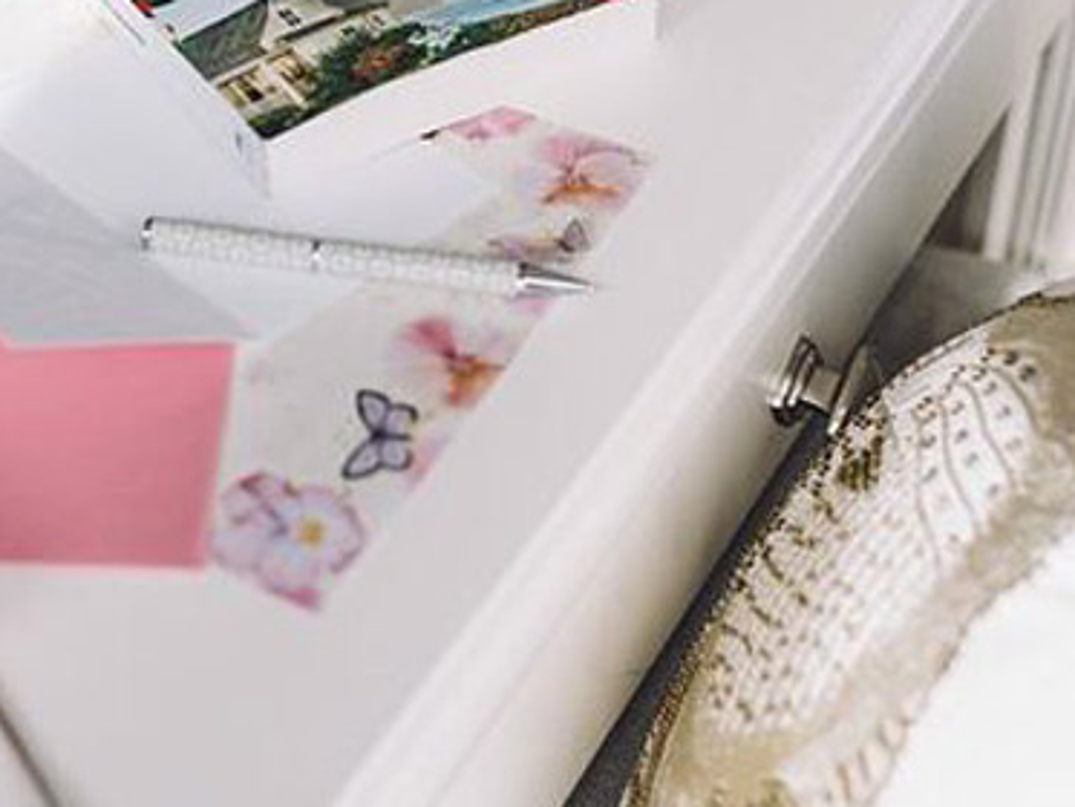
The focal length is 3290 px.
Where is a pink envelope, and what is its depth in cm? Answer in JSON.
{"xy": [27, 445], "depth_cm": 85.5}
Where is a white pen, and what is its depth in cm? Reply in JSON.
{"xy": [358, 257], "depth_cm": 89.5}
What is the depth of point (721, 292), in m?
0.897
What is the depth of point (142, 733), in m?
0.789
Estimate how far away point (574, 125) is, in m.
0.950
